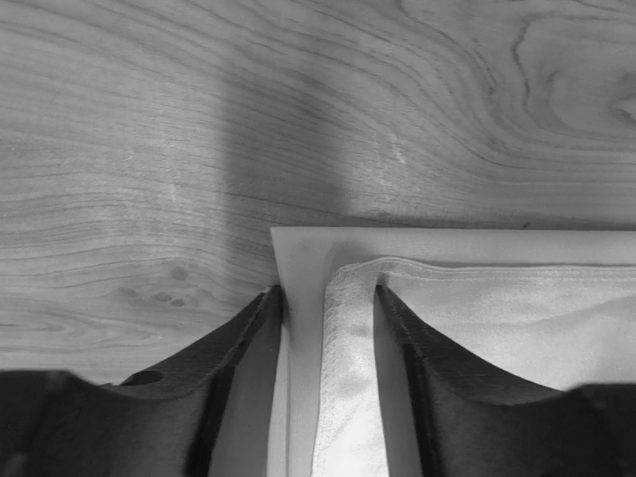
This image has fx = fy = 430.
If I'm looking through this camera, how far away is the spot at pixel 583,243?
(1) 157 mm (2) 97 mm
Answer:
(1) 157 mm
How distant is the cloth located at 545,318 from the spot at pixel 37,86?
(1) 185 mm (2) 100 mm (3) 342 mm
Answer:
(1) 185 mm
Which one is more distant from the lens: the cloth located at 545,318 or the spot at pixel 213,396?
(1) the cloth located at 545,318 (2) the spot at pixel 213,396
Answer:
(1) the cloth located at 545,318
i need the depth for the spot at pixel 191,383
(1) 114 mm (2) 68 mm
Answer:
(2) 68 mm
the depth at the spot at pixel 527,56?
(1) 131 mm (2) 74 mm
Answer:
(1) 131 mm
